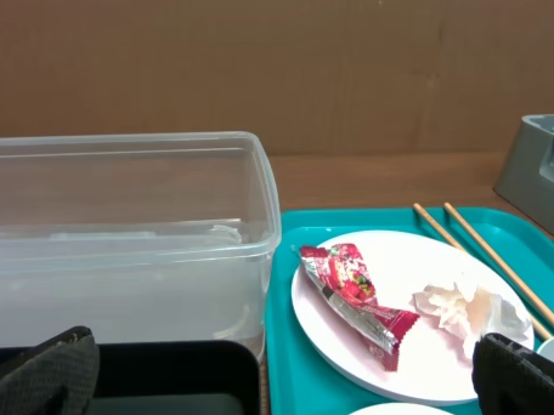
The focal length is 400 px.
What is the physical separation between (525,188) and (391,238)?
231 millimetres

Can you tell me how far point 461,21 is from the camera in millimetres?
552

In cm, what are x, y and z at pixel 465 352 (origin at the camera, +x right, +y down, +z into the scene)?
(13.1, 10.0, 26.7)

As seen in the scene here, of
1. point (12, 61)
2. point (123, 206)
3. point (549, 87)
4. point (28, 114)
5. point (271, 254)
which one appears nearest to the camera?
point (271, 254)

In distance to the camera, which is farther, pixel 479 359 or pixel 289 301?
pixel 289 301

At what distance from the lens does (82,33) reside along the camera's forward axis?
52.0 cm

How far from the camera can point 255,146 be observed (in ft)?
1.185

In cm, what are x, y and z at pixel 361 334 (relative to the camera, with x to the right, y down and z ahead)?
(6.0, 9.0, 27.9)

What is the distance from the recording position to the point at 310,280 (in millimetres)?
329

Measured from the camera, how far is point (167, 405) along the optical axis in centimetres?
25.3

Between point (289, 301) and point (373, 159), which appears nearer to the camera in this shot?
point (289, 301)

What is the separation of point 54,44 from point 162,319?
0.441 meters

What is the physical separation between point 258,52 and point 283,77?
49mm

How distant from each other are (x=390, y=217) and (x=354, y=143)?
0.219 m

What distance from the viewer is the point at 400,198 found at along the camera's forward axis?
514 millimetres

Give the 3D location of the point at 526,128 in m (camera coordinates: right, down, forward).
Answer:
(0.313, -0.100, 0.482)

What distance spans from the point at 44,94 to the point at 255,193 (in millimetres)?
401

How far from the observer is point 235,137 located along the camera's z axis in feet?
1.243

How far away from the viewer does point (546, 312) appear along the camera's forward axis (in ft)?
1.038

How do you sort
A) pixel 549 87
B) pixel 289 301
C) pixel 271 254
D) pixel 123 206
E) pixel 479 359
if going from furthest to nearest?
pixel 549 87 > pixel 123 206 > pixel 289 301 > pixel 271 254 > pixel 479 359

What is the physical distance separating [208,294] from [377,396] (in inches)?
5.25

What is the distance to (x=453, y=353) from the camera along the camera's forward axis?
285mm

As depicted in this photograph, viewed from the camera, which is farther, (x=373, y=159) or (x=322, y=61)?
(x=373, y=159)
